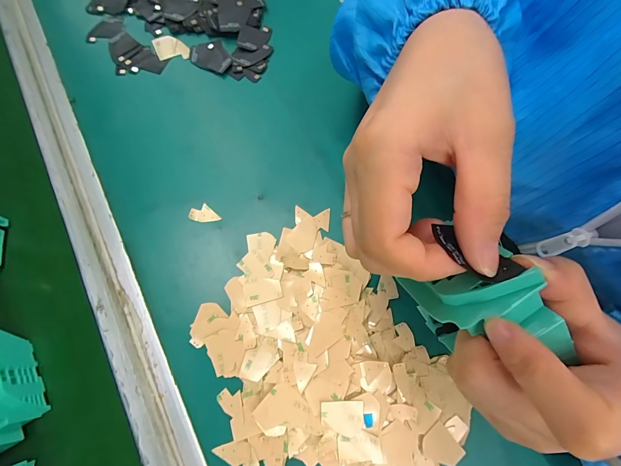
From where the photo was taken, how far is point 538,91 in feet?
0.610

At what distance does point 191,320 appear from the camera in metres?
0.249

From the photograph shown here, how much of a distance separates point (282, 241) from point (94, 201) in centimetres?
16.9

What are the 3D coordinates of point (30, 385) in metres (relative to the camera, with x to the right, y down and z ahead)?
(-0.197, 0.107, 0.226)

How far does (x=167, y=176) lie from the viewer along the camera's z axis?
0.948 ft

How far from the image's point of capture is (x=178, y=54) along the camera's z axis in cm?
33.1

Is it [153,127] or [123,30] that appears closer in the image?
[153,127]

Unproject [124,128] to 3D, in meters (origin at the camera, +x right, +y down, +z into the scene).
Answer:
(-0.176, -0.098, 0.303)

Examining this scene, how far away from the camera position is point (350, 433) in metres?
0.220

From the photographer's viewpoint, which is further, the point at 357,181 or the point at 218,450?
the point at 218,450

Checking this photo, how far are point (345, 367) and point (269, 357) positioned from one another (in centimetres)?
5.6

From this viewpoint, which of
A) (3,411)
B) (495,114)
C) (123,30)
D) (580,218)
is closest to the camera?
(495,114)

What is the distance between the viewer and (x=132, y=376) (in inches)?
9.41

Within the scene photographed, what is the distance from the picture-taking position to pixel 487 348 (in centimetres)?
12.9

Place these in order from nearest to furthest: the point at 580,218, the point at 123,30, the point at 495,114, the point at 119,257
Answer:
the point at 495,114 → the point at 580,218 → the point at 119,257 → the point at 123,30

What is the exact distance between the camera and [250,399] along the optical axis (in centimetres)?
22.8

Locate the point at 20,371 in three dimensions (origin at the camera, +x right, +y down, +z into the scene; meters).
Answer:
(-0.203, 0.097, 0.225)

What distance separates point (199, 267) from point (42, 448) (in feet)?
0.529

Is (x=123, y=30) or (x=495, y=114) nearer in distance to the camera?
(x=495, y=114)

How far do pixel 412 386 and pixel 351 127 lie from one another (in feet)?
0.751

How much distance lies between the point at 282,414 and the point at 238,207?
163 millimetres

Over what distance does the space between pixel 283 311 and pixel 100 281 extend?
149mm

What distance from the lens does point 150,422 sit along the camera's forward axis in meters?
0.228
